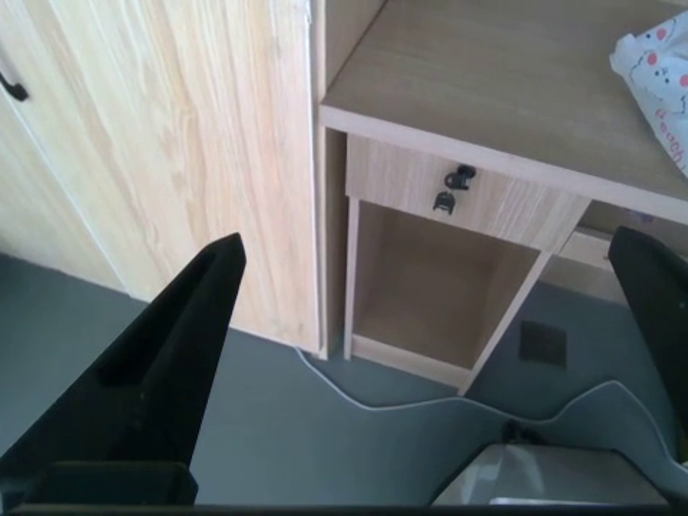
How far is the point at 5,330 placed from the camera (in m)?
1.098

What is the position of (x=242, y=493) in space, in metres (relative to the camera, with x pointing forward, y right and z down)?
(0.922, -0.194, 0.455)

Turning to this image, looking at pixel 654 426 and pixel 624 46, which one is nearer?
pixel 624 46

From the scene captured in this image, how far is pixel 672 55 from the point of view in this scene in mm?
458

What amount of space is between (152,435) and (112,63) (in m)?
0.614

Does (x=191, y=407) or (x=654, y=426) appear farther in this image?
(x=654, y=426)

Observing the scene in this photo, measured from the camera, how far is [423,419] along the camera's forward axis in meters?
1.015

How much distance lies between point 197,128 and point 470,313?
68.0 centimetres

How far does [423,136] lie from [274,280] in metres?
0.420

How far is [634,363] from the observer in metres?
1.080

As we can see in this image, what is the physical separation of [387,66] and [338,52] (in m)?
0.067

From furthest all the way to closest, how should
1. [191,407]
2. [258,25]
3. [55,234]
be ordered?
[55,234]
[258,25]
[191,407]

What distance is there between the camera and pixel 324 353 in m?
1.032

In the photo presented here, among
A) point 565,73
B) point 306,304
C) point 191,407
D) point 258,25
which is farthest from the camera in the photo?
point 306,304

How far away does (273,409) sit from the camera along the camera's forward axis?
1021 millimetres

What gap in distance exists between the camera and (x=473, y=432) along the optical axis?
99.8cm

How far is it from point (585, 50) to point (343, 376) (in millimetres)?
779

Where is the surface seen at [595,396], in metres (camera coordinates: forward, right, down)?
(1.038, 0.576, 0.317)

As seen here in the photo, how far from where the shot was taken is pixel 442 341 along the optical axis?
98.4 cm

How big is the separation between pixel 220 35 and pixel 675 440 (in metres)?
1.171

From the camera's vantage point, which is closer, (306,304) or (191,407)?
(191,407)

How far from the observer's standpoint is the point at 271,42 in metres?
0.497

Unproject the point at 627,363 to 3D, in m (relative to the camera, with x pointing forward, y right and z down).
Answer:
(1.079, 0.677, 0.252)
